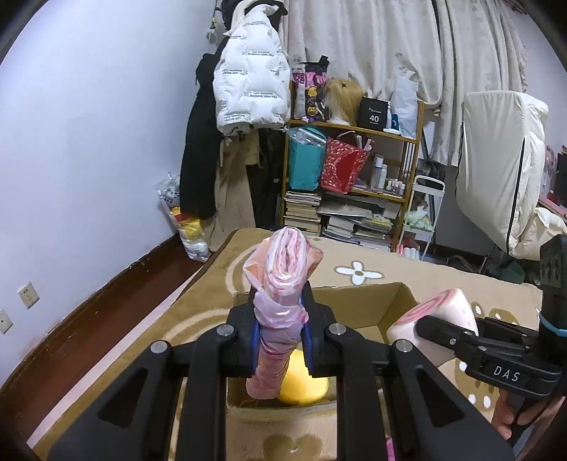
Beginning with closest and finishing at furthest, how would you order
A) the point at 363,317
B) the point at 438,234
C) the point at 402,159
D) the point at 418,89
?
1. the point at 363,317
2. the point at 418,89
3. the point at 402,159
4. the point at 438,234

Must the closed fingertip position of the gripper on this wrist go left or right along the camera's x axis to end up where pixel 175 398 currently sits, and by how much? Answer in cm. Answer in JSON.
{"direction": "left", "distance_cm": 3.7}

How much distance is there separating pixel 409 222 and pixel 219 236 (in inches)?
41.54

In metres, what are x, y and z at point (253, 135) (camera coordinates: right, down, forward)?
(-0.137, -0.500, 1.056)

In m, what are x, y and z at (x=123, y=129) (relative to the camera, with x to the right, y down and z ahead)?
(-0.711, -0.462, 0.717)

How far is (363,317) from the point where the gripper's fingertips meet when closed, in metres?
0.25

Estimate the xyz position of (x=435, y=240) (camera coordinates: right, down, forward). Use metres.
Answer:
(1.131, 0.068, 1.298)

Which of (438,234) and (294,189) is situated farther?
(438,234)

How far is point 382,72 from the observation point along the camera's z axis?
895 mm

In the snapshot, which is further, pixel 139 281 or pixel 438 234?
pixel 438 234

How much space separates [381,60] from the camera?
855 mm

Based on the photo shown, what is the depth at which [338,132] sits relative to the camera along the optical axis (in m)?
1.01

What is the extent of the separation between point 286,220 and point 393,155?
77.4 centimetres

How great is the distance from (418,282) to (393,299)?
0.755 ft

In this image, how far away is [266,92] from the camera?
737mm

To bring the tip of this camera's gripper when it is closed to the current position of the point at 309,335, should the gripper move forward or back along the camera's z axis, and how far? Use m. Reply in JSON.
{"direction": "back", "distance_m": 0.052}

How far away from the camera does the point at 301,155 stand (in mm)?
1023

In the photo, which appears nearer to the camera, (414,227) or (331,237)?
(414,227)

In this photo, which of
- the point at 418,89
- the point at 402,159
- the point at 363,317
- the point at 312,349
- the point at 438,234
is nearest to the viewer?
the point at 312,349

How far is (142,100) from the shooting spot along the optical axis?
0.75m

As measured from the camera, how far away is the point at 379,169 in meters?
1.08

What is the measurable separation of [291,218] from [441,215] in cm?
104.4

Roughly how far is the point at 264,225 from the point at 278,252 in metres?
1.20

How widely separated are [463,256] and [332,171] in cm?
125.4

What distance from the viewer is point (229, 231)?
1216 millimetres

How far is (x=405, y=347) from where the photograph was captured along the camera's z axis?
6.2cm

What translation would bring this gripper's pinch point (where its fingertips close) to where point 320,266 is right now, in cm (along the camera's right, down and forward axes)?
(9.5, 4.8, 37.2)
